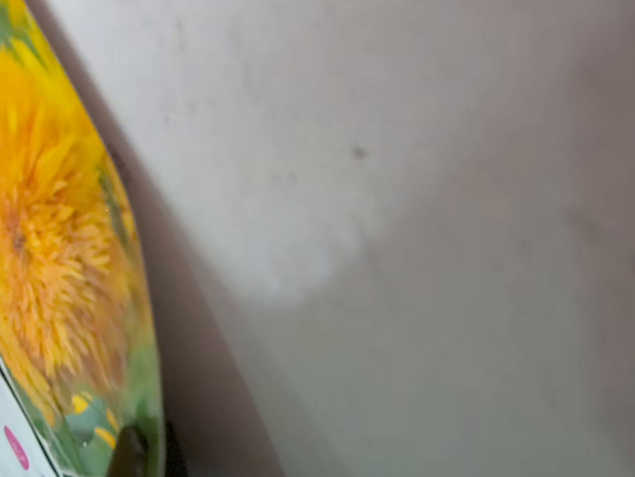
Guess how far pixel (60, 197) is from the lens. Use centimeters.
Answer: 7.9
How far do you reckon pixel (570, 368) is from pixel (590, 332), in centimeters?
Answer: 0.4
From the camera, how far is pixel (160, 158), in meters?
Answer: 0.063
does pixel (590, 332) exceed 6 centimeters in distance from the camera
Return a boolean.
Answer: False
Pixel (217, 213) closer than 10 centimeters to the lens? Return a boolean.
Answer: True
